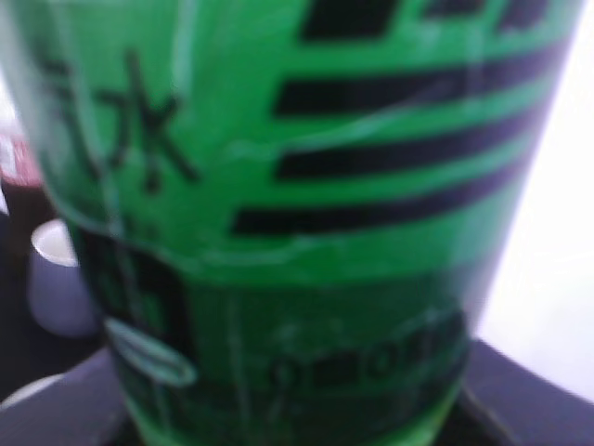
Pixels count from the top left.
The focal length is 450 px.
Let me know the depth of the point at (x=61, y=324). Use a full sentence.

The camera's distance to the point at (x=61, y=324) comes out to 378 mm.

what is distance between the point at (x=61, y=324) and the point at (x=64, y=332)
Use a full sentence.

Between the point at (x=61, y=324) and the point at (x=64, y=332), the distance is 7 mm.

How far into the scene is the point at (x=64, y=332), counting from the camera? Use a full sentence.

The distance between the lens and the point at (x=64, y=332) is 377 mm.

